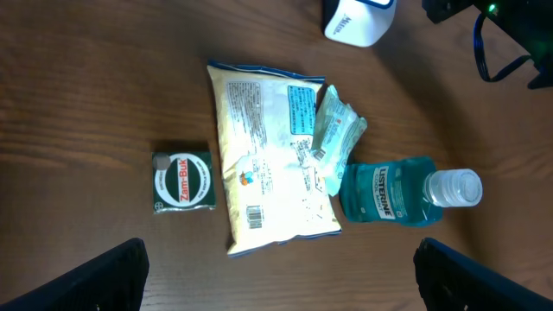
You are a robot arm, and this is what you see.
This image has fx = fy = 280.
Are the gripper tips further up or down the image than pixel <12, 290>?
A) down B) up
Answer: B)
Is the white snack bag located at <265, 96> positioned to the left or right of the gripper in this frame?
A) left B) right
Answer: A)
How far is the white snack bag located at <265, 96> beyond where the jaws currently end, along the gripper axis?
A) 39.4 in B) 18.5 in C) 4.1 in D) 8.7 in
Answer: D)
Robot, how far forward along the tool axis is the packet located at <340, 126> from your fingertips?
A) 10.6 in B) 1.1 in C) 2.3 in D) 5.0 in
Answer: A)
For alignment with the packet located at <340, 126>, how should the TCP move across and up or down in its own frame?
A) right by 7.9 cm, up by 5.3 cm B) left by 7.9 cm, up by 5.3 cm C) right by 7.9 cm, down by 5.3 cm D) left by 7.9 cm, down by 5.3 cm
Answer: C)
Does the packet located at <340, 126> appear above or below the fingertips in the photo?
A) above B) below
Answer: A)
